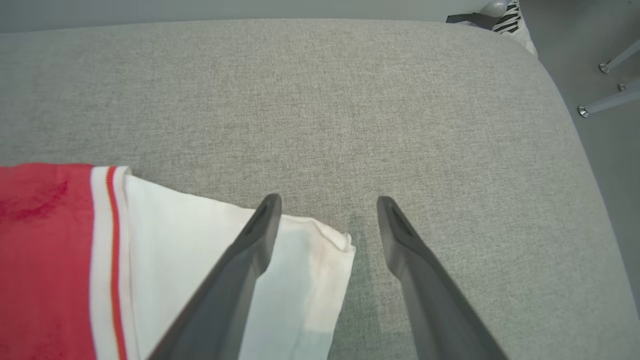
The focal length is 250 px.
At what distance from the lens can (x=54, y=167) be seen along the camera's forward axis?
121mm

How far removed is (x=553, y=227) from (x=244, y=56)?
0.243 m

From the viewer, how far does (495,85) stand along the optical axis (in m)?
0.192

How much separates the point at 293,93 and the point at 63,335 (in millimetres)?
169

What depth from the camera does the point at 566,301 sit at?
0.150 metres

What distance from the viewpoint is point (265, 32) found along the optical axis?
18.0 cm

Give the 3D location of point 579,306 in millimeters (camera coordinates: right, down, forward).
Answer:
(170, 84, 151)

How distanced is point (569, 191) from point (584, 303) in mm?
78

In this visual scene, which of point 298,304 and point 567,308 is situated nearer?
point 298,304

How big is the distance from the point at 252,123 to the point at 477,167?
0.150 metres

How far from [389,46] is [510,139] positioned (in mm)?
114

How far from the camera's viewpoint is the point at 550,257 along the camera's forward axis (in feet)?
0.513

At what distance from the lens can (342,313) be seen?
0.414 feet

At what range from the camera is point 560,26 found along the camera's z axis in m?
0.763

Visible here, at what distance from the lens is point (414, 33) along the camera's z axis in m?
0.201

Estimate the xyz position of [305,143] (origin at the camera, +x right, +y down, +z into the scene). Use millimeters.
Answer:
(-9, -21, 149)

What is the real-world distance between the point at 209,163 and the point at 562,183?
0.810 feet

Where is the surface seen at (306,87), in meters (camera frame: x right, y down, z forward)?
(-0.009, -0.061, 0.163)

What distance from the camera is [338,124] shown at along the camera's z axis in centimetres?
15.7

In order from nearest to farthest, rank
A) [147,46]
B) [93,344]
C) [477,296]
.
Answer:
[93,344]
[477,296]
[147,46]

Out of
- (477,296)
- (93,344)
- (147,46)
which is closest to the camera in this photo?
(93,344)

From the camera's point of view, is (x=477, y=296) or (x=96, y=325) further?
(x=477, y=296)

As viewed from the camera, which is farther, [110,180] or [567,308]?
[567,308]
